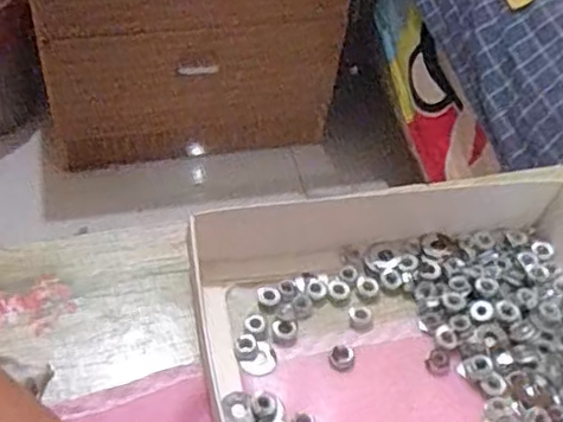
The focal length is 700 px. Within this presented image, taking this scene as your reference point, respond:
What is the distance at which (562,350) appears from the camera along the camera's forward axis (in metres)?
0.359

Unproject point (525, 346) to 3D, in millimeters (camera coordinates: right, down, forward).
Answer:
(120, 67, 358)

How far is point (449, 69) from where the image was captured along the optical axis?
2.665 ft

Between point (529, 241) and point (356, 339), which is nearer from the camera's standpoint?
point (356, 339)

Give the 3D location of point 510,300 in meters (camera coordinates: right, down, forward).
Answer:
(0.117, 0.047, 0.375)

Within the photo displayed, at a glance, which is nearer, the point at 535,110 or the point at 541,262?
the point at 541,262

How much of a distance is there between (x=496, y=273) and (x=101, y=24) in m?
0.655

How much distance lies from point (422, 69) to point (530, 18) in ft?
0.447

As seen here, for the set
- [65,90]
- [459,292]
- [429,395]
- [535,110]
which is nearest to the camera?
[429,395]

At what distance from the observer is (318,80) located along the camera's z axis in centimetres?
98.9

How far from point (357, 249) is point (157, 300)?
11.4 cm

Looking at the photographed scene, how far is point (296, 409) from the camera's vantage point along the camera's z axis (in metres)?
0.326

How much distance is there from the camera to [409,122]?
0.864 meters

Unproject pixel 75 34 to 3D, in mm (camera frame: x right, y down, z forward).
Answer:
(-260, -221, 875)

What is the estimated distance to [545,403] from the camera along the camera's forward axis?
1.119 feet

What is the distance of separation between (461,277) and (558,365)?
2.49 inches

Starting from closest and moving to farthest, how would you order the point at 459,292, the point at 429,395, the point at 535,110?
the point at 429,395, the point at 459,292, the point at 535,110

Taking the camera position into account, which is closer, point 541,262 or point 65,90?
point 541,262

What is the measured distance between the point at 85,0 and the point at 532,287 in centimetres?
68.1

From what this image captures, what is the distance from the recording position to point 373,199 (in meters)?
0.387

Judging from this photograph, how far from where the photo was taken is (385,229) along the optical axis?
39.5 cm

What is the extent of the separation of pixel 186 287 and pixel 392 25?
61.8 centimetres

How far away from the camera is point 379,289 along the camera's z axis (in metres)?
0.381
